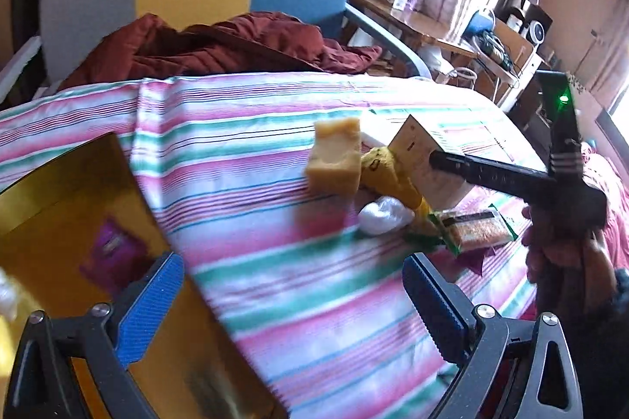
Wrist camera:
If the yellow sponge at (333, 170) is your reference, is the purple snack packet at (119, 260) up or down in this image?
(1) up
(2) down
(2)

Fingers open to 0.08 meters. Is the yellow sponge at (333, 170) too wide for them?
(1) No
(2) Yes
(1)

Taking the yellow sponge at (333, 170) as the fixed target, in which direction, right or left, must the purple snack packet at (119, 260) travel within the frame?
(1) left
(2) right
(2)

How does the yellow sponge at (333, 170) compare with the purple snack packet at (119, 260) in distance from the camera? Choose closer or farther.
(1) closer
(2) farther
(2)

